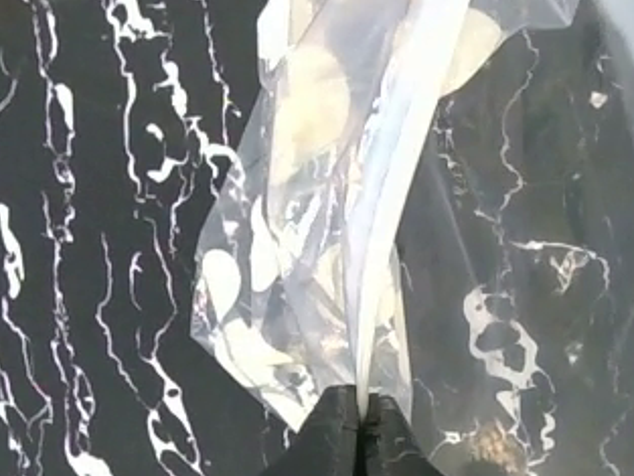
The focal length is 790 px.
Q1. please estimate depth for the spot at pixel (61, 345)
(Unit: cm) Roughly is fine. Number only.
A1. 41

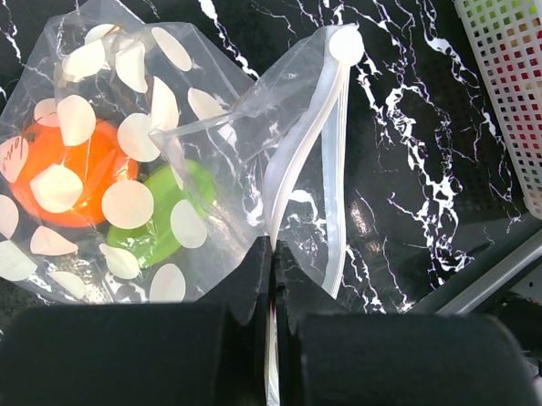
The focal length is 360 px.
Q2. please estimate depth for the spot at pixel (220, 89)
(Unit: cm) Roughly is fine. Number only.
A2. 30

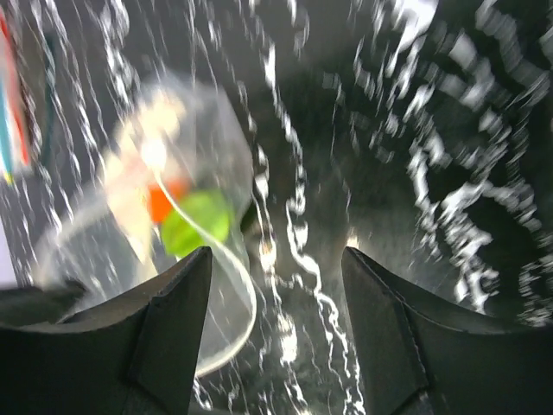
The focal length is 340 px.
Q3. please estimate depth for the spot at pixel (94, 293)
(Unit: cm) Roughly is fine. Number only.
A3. 54

